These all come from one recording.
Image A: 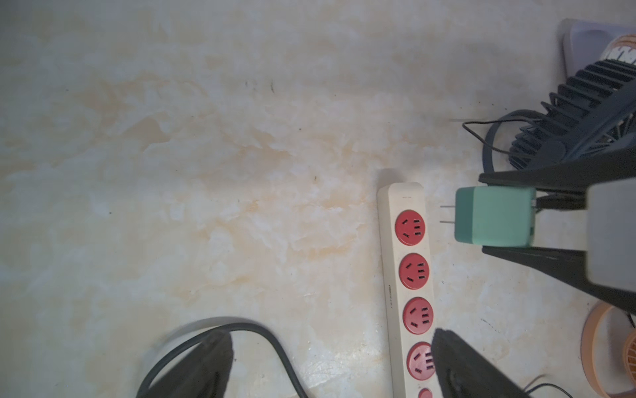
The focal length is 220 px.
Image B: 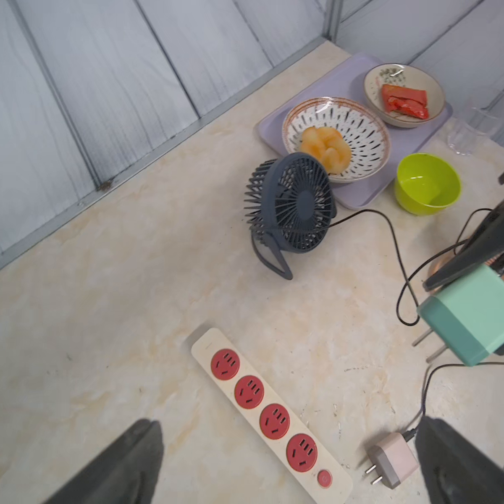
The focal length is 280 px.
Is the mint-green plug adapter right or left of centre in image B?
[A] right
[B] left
A
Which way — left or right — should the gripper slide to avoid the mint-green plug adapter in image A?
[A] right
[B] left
B
